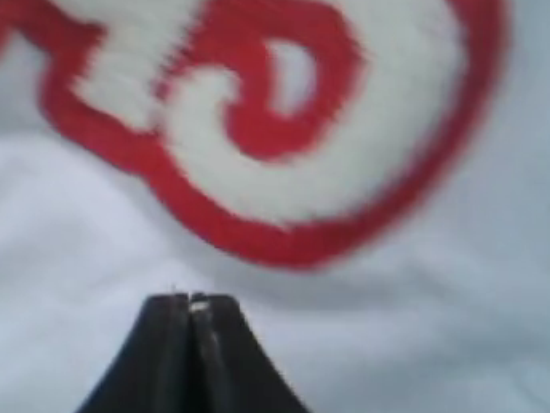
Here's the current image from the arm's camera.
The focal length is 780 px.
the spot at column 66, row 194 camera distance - 0.198 m.
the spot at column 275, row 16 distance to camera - 0.176 m.
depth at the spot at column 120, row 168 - 0.194 m.
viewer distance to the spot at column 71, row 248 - 0.200 m.
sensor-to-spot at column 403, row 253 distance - 0.183 m.
